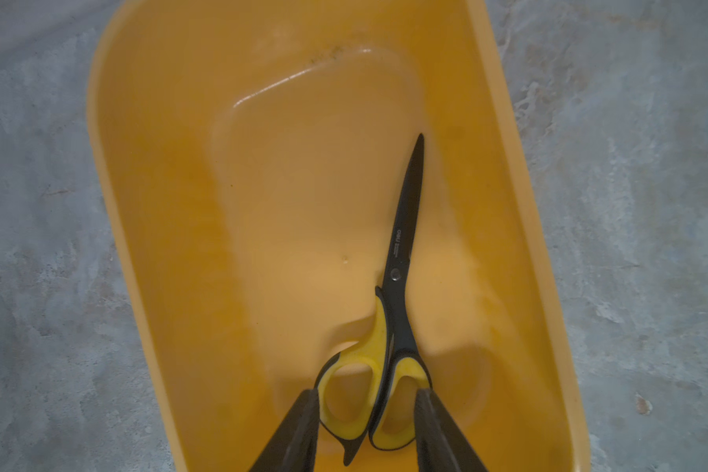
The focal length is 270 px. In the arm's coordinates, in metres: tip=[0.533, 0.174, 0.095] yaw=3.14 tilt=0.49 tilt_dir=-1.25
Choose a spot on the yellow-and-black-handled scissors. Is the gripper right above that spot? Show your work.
Yellow-and-black-handled scissors: at (389, 353)
Where the gripper would land: (386, 340)
Offset right in the image ~ 0.002 m
Offset up in the image ~ -0.007 m
Image right, in the arm's axes = (cos(yaw), sin(yaw)) = (cos(3.14), sin(3.14)) = (-1.000, 0.002)
Image up, in the arm's axes = (-sin(yaw), cos(yaw)) = (-0.002, -1.000)
Move = offset right * image right + offset up * image up = 0.002 * (-1.000, 0.002) + (-0.007) * (-0.002, -1.000) = (-0.002, 0.007) m
New position = tip + move = (0.533, 0.174) + (-0.002, 0.007) = (0.531, 0.181) m
Distance to move = sqrt((-0.002)**2 + 0.007**2) = 0.007 m
Lined up (within 0.02 m)? 0.007 < 0.02, so yes
